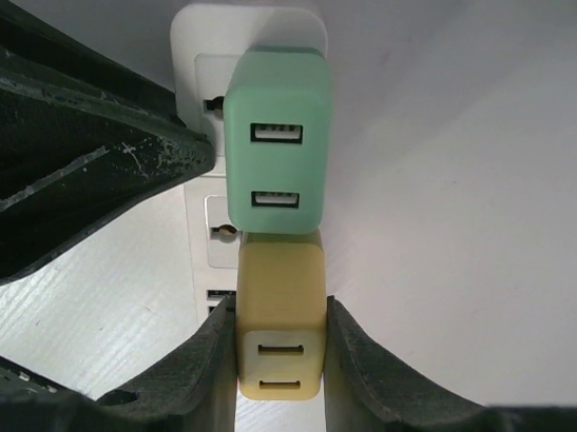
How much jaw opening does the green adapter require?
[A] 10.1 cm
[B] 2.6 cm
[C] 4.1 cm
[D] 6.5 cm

B

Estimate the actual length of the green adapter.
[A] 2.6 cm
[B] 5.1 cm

B

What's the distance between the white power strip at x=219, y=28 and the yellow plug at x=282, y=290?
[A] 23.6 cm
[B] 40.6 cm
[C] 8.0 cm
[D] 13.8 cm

C

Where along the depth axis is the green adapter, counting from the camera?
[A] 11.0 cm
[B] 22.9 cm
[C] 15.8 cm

A

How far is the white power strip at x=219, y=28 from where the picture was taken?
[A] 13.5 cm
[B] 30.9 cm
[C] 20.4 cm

A

